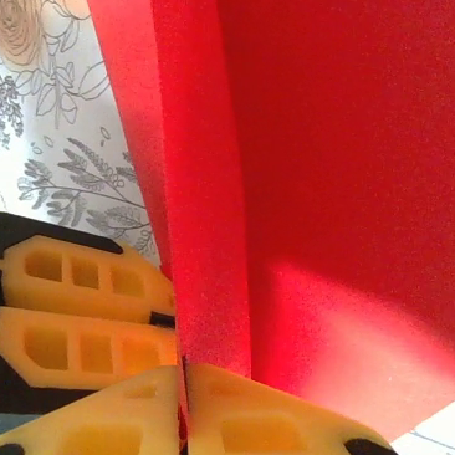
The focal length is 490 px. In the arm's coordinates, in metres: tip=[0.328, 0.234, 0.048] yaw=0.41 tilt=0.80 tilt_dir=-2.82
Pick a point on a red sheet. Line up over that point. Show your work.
Red sheet: at (331, 71)
Where the gripper would land: (274, 318)
Error right in the picture: about 0.009 m
Error up in the picture: about 0.057 m
Picture right, in the arm's axes = (cos(yaw), sin(yaw)) = (cos(0.41), sin(0.41)) = (0.917, 0.399)
Picture up, in the arm's axes = (-sin(yaw), cos(yaw)) = (-0.399, 0.917)
Move = error right * picture right + error up * picture up = 0.009 * (0.917, 0.399) + 0.057 * (-0.399, 0.917) = (-0.014, 0.056) m
Target = tip + move = (0.328, 0.234) + (-0.014, 0.056) = (0.314, 0.290) m
Length of the move = sqrt((-0.014)^2 + 0.056^2) = 0.058 m
Lined up before moving (within 0.02 m)? 0.058 >= 0.02, so no
